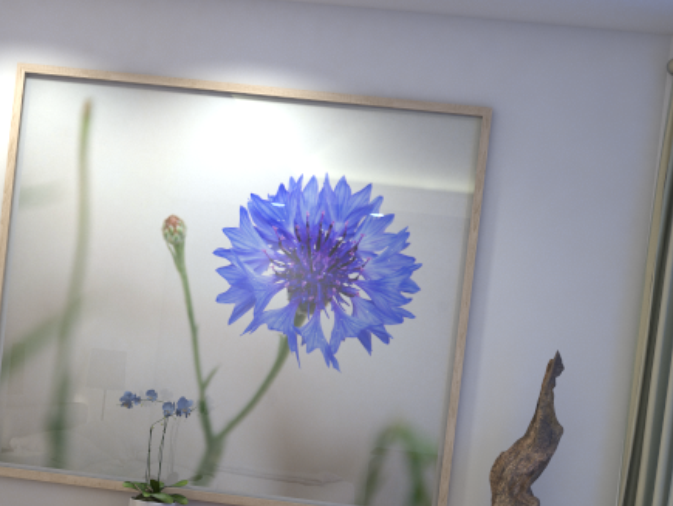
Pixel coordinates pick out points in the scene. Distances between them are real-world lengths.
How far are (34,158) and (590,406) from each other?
84.1 inches

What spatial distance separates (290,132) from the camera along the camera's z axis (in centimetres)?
485

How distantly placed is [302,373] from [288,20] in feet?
4.04

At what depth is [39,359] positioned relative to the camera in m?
4.86

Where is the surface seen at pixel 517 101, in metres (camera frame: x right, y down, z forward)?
(0.62, -0.52, 4.80)

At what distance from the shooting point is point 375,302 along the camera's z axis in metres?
4.77

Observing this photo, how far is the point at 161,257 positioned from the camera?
15.9 ft

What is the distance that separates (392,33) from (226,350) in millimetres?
1241

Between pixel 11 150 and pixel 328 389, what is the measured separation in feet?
4.61

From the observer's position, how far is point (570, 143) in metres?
4.77

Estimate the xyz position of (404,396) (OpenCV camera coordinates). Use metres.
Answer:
(0.24, 0.50, 4.73)

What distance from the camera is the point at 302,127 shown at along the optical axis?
4.85 metres

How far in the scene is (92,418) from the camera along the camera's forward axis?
482 centimetres

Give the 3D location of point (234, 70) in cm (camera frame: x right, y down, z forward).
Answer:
(-36, -63, 490)

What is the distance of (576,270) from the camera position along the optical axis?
4725mm

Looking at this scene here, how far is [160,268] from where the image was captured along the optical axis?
191 inches

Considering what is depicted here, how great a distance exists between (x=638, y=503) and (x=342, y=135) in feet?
5.29

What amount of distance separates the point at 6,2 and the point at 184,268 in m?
1.15
